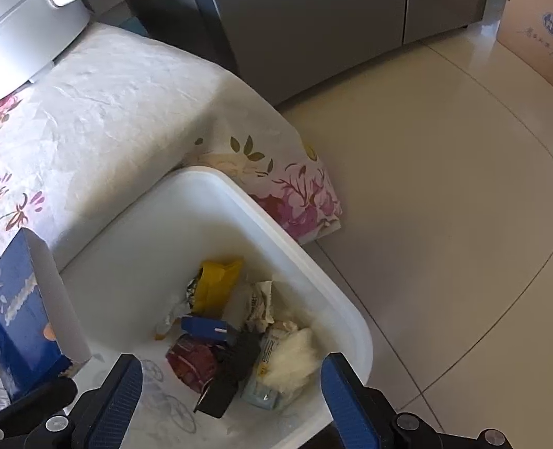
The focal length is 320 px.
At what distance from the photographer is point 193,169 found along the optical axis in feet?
0.830

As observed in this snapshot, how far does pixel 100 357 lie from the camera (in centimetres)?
27.8

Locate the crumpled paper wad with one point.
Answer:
(294, 353)

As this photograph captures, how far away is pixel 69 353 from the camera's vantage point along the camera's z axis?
0.374 ft

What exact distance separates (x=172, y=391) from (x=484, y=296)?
48.7 cm

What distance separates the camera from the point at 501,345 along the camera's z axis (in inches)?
15.60

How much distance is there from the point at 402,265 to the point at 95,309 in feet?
1.381

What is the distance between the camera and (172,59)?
0.864 feet

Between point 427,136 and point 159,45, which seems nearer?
point 159,45

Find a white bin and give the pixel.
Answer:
[341,306]

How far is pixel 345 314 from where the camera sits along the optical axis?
0.195 metres

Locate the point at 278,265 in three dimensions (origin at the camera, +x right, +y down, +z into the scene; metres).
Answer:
(0.002, 0.035, 0.278)

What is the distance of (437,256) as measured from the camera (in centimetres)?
46.6

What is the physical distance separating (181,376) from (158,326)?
81 mm

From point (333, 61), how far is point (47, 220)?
1.811 feet

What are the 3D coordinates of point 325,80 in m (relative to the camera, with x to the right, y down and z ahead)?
(0.112, -0.311, 0.640)

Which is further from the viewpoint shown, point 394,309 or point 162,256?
point 394,309

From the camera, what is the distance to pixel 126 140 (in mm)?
220

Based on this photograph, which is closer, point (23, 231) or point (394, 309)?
point (23, 231)
